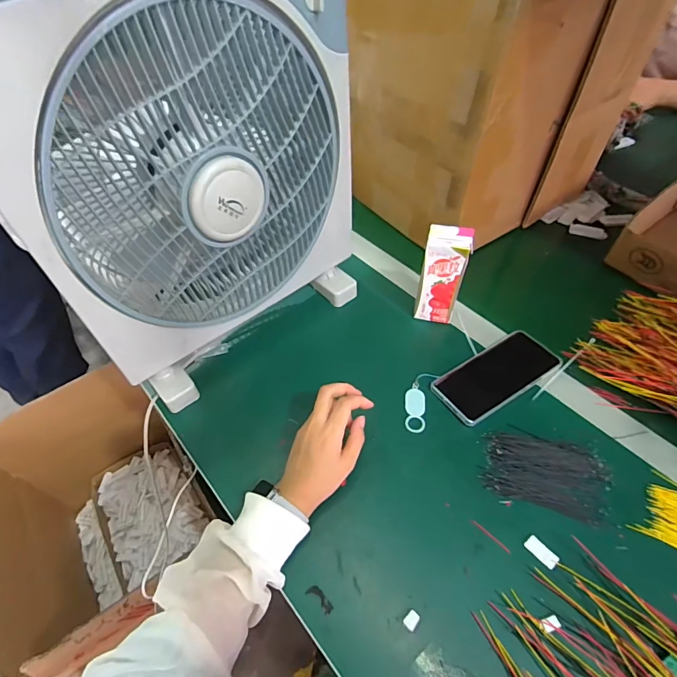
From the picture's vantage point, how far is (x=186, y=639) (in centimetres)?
31.2

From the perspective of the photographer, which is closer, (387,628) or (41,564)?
(387,628)

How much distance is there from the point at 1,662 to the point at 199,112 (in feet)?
2.564

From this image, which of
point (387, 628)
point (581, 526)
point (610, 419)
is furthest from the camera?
point (610, 419)

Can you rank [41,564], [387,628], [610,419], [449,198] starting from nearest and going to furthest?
[387,628] → [610,419] → [449,198] → [41,564]

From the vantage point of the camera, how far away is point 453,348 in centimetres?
58.2

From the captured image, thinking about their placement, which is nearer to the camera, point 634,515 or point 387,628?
point 387,628

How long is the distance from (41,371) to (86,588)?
526 millimetres

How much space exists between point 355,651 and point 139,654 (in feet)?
0.622

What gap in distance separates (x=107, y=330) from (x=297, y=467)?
0.251m

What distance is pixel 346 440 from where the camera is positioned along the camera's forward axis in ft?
1.465

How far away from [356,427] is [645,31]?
0.626m

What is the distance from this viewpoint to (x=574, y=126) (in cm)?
62.5

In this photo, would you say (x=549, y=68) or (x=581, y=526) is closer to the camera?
(x=581, y=526)

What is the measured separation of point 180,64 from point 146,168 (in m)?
0.086

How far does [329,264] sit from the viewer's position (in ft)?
2.040

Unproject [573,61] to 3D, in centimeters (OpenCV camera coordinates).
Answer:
(28.1, -33.1, 55.2)

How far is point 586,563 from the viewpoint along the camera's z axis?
1.315 feet

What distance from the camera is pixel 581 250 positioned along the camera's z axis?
740mm

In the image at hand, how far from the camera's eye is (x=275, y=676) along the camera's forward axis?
0.909 m

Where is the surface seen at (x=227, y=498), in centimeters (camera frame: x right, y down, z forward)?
(-12.9, 18.5, 45.4)

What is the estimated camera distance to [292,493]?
1.372 ft

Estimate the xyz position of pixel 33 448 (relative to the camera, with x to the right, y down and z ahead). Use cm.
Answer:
(-68.0, 24.8, 86.0)
